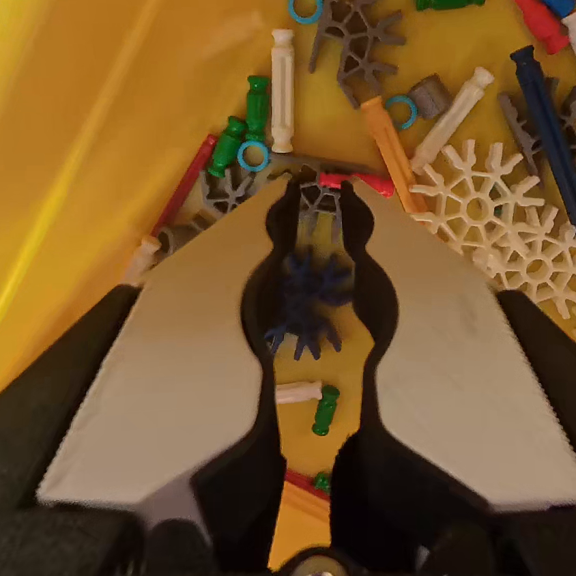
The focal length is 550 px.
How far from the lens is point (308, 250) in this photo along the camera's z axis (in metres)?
0.166

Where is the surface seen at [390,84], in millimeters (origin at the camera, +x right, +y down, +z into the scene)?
(29, -58, 147)

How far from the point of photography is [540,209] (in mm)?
153

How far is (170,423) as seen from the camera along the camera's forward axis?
7.6 cm

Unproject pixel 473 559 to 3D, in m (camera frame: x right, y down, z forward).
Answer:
(0.020, 0.028, 0.059)

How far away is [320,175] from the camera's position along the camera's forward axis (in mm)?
156

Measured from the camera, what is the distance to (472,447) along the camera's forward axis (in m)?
0.070

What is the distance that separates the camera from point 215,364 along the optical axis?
3.30 inches

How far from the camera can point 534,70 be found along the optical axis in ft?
0.427

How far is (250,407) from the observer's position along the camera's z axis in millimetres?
77

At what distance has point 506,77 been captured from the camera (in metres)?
0.143
